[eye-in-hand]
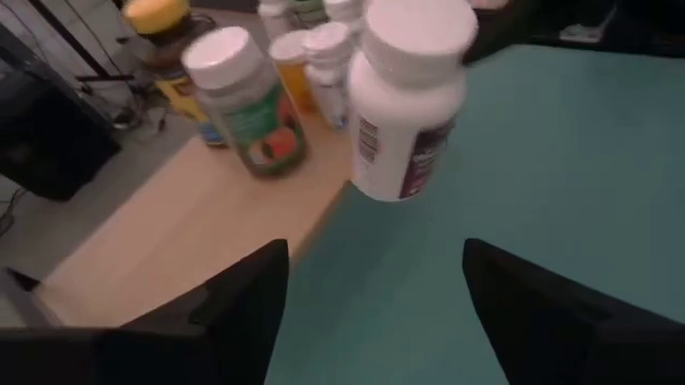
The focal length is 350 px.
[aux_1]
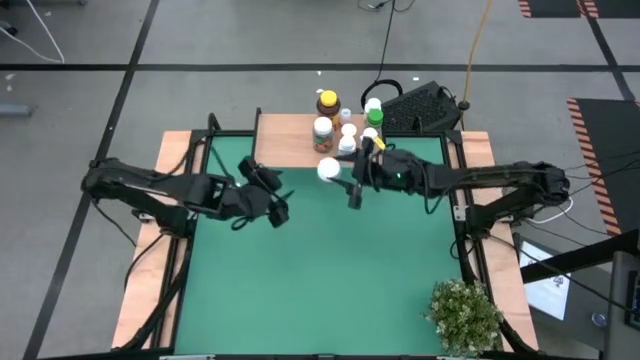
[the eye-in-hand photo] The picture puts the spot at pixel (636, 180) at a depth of 375 mm.
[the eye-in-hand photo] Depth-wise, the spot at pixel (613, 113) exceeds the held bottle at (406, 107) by 265 mm.
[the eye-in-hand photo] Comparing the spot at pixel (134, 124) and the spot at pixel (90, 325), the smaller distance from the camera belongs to the spot at pixel (90, 325).
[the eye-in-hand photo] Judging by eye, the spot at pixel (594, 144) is 413 mm from the camera.
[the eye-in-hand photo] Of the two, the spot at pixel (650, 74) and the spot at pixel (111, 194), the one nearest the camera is the spot at pixel (650, 74).
